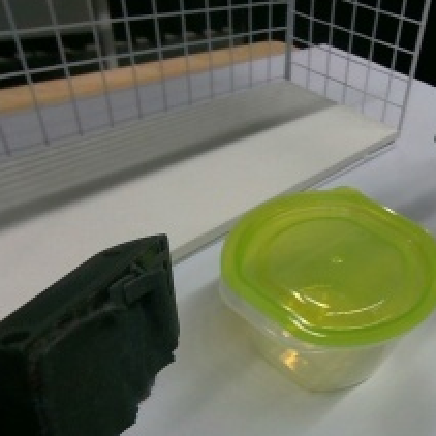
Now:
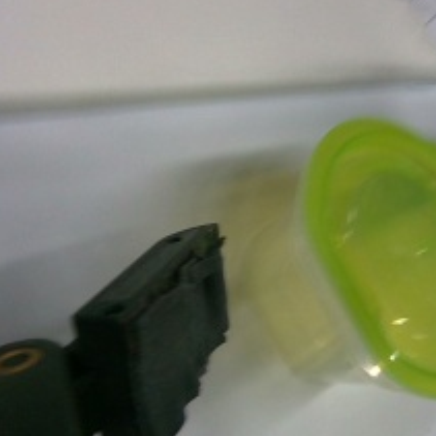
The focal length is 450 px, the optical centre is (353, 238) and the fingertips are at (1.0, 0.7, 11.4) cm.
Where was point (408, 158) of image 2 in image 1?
[314, 207]
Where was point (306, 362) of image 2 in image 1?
[322, 382]
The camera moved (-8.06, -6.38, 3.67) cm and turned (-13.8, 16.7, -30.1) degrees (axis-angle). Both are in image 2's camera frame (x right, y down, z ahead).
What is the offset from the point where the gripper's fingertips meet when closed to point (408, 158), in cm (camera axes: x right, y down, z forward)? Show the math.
Same point in image 1: (314, 207)
Lens distortion: small
Without the rotation = (314, 207) rotated by (13.8, -16.7, 30.1) degrees = (229, 38)
Disparity in x = 229 - 408 = -179 px
Pixels from centre = 229 - 353 = -124 px
Depth = (focal length · move right - pixels from centre · move ahead) / disparity = (450 · (-8.06) - (-124) · 3.67) / (-179) = (-3627 - (-455.08)) / (-179) = -3171.92 / (-179) = 17.7 cm
Right of the camera = (x - centre x) · depth / focal length = (408 - 353) · 17.7 / 450 = 2.2 cm
Down from the camera = (y - centre y) · depth / focal length = (158 - 238) · 17.7 / 450 = -3.1 cm
Offset = (right, down, depth) - fingertips = (2.2, -3.1, 17.7) - (1.0, 0.7, 11.4) = (1.2, -3.8, 6.3) cm
Between the fingers? no
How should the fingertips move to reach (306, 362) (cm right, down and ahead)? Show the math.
Same point in image 1: (322, 382)
Lens distortion: small
Without the rotation = (322, 382) rotated by (13.8, -16.7, 30.1) degrees = (148, 209)
Disparity in x = 148 - 306 = -158 px
Pixels from centre = 148 - 353 = -205 px
Depth = (focal length · move right - pixels from centre · move ahead) / disparity = (450 · (-8.06) - (-205) · 3.67) / (-158) = (-3627 - (-752.35)) / (-158) = -2874.65 / (-158) = 18.2 cm
Right of the camera = (x - centre x) · depth / focal length = (306 - 353) · 18.2 / 450 = -1.9 cm
Down from the camera = (y - centre y) · depth / focal length = (362 - 238) · 18.2 / 450 = 5.0 cm
Offset = (right, down, depth) - fingertips = (-1.9, 5.0, 18.2) - (1.0, 0.7, 11.4) = (-2.9, 4.3, 6.8) cm
Between the fingers? no
